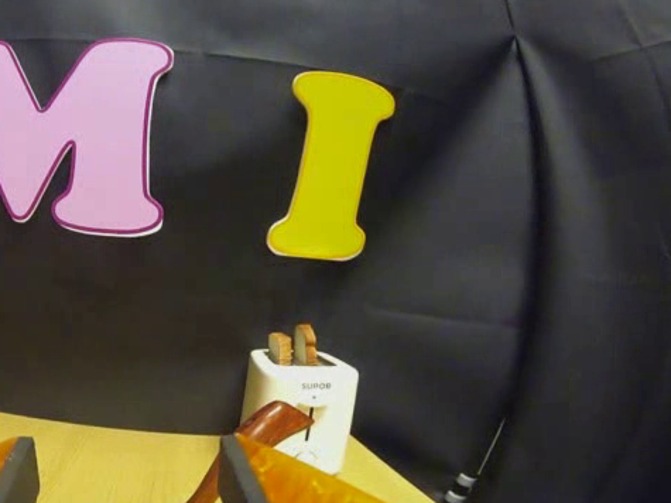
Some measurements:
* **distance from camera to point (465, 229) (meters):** 0.72
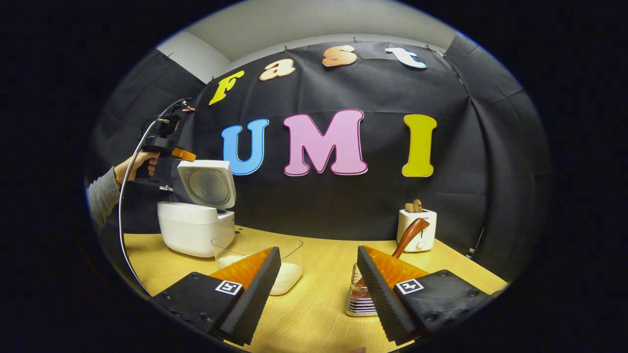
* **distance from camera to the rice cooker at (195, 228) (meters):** 0.33
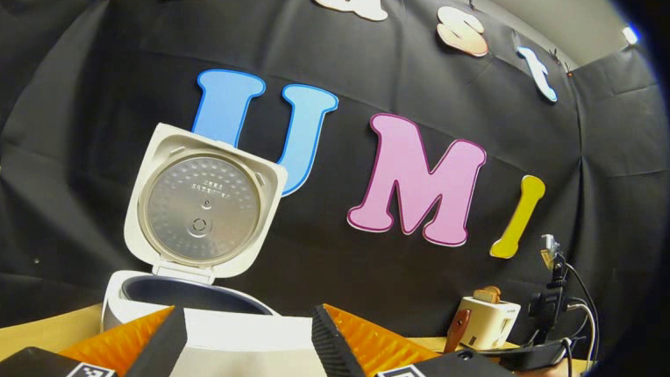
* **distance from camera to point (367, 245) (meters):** 0.65
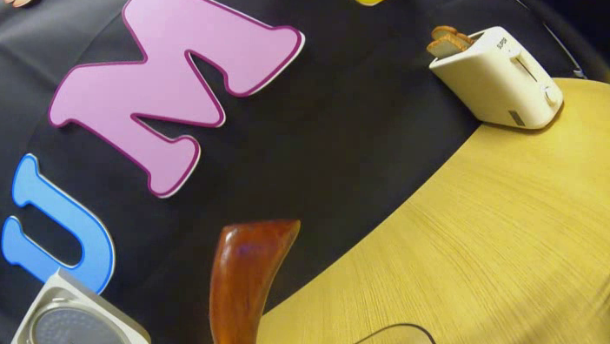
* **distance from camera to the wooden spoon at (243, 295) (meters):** 0.08
